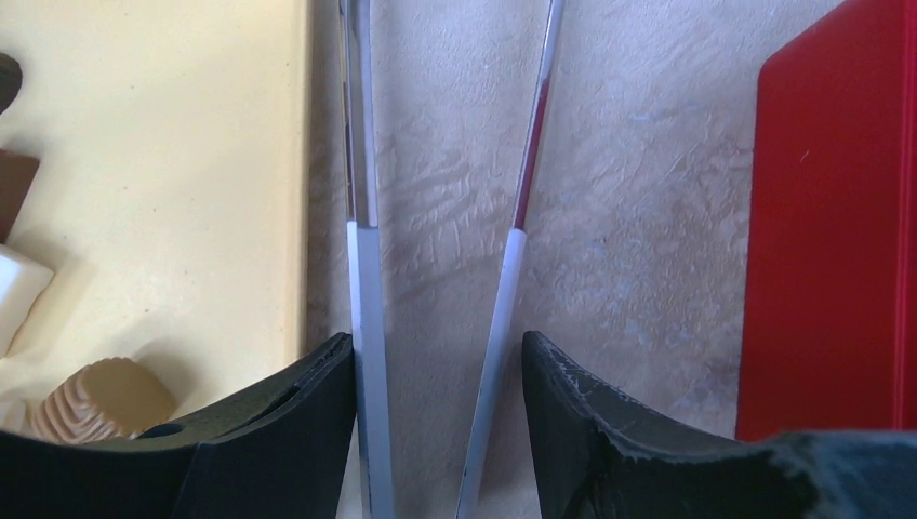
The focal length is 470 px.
Q: Would you say the dark brown chocolate located at (27, 164) is less than 9 cm from the gripper's fingertips?
A: nope
Q: lateral offset of the red box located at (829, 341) from the gripper fingers?
A: right: 10.1 cm
Q: Gripper needs to go left or right to reach the white block located at (24, 275)?
A: left
Q: L/R offset to the yellow tray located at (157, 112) from the tips?
A: left: 9.5 cm
Q: Range to the yellow tray?
A: roughly 15.4 cm
Q: Would moving the gripper 2 cm in its pointing direction leave it still before the white block located at (24, 275)?
A: nope
Q: i need the depth for the red box
A: roughly 11.8 cm
